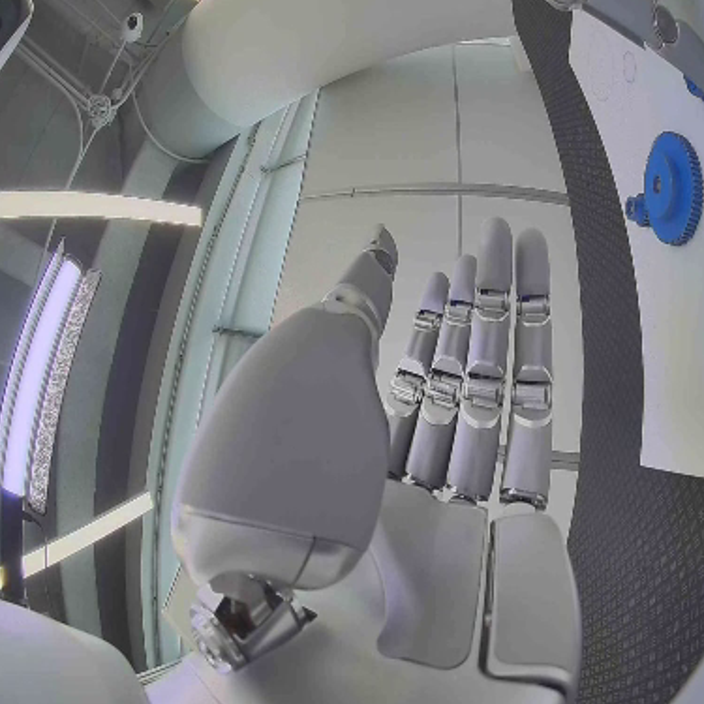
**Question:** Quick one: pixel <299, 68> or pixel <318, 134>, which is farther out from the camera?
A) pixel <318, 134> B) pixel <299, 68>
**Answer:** A

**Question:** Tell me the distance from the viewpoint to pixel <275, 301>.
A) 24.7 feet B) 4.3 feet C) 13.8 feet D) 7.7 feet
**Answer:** B

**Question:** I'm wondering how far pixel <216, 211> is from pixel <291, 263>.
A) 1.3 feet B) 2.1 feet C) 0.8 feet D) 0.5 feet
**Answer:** B

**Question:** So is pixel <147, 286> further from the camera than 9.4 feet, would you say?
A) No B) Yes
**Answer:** A

